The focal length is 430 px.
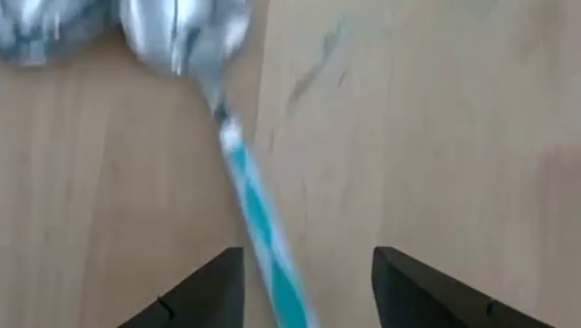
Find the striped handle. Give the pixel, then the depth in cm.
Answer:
[271, 260], 13.4 cm

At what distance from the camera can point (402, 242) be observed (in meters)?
0.15

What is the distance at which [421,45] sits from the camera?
0.17 metres

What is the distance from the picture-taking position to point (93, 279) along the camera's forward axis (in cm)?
12.3

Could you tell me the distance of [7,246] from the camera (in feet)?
0.39

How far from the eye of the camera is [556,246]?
6.45 inches

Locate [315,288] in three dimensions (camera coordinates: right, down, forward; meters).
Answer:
(0.008, 0.041, 0.139)

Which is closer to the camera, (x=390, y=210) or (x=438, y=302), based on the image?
(x=438, y=302)

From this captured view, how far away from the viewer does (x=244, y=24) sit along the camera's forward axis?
0.14 metres

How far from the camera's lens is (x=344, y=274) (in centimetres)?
14.2

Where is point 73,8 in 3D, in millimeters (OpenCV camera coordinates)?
(-61, -44, 119)

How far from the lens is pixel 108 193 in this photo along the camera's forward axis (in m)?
0.13

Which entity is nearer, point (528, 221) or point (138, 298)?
point (138, 298)

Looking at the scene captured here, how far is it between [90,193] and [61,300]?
33 mm

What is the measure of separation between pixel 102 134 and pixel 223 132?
0.04 m

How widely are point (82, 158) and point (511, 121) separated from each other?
15.4 cm

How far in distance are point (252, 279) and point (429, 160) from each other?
0.250 feet

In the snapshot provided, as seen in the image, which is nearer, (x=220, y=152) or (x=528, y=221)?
(x=220, y=152)
